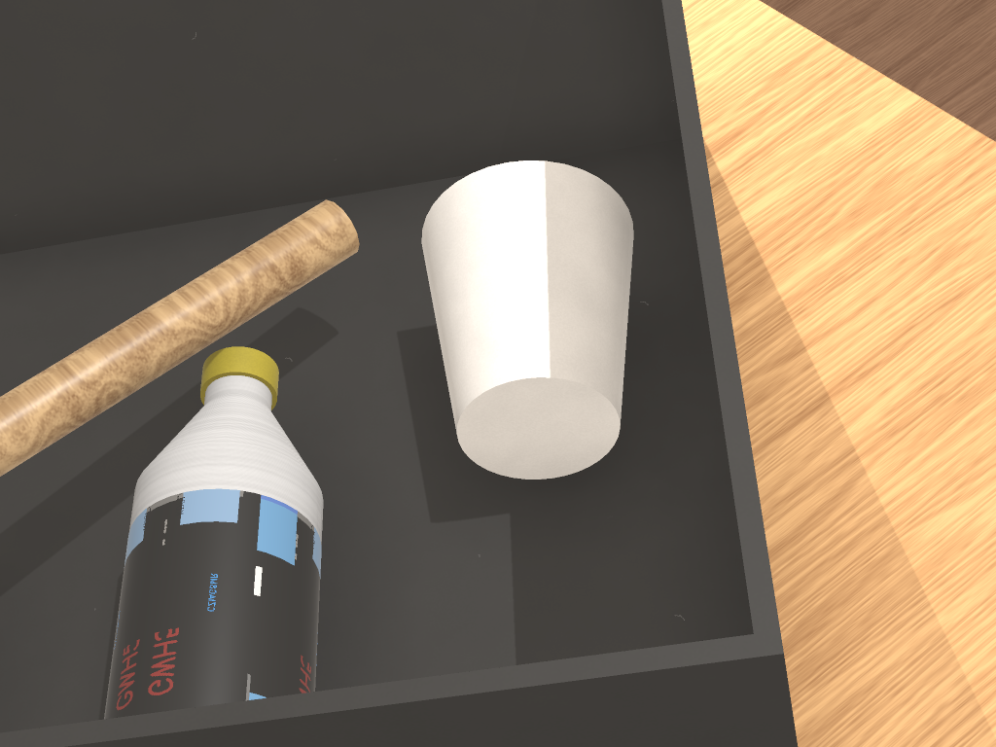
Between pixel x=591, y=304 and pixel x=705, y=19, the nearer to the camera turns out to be pixel x=591, y=304.
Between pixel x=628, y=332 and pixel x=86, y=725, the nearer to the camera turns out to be pixel x=86, y=725.
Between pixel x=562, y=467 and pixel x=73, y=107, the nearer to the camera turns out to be pixel x=562, y=467.
